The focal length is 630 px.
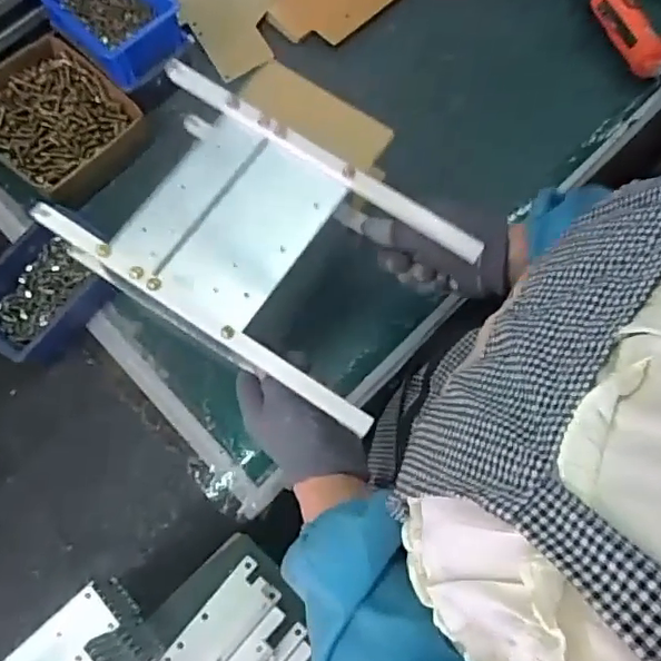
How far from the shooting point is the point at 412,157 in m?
0.780

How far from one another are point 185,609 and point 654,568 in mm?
461

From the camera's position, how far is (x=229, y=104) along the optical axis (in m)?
0.501

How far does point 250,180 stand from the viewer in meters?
0.494

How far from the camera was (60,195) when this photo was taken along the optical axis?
64.6 cm

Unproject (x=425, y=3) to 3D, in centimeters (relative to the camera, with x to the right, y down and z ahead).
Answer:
(11.6, -39.9, 76.7)

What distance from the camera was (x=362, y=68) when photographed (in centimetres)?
74.8

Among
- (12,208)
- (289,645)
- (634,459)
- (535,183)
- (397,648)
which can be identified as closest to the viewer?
(634,459)

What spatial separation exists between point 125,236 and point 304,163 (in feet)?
0.488

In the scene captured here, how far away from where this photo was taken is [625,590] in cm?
19.5

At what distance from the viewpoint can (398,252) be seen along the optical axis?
21.00 inches

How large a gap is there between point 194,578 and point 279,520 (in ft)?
0.297

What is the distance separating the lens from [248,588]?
55.1 centimetres

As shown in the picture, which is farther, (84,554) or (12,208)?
(12,208)

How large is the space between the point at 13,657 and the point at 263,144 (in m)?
0.449

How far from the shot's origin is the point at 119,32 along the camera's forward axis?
27.14 inches

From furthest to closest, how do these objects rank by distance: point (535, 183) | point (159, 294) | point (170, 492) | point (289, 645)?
1. point (535, 183)
2. point (170, 492)
3. point (289, 645)
4. point (159, 294)

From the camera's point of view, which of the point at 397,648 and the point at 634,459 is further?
the point at 397,648

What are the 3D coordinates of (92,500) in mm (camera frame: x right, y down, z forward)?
(-223, 159, 593)

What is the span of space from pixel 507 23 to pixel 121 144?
0.476 meters

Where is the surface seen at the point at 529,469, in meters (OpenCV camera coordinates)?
(0.081, 0.057, 0.256)

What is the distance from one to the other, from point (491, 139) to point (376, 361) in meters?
0.335
